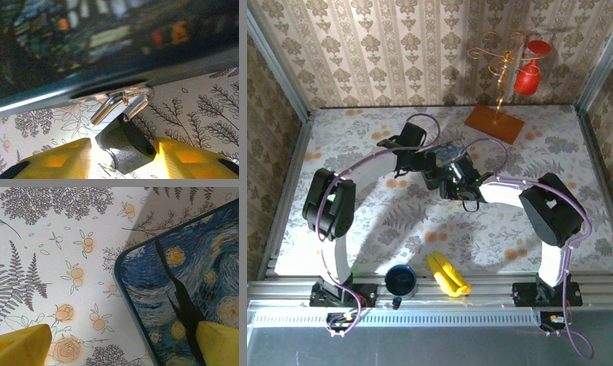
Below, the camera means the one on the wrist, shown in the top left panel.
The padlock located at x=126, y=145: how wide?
Probably around 0.03 m.

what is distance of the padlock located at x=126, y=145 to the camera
It's about 0.09 m away.

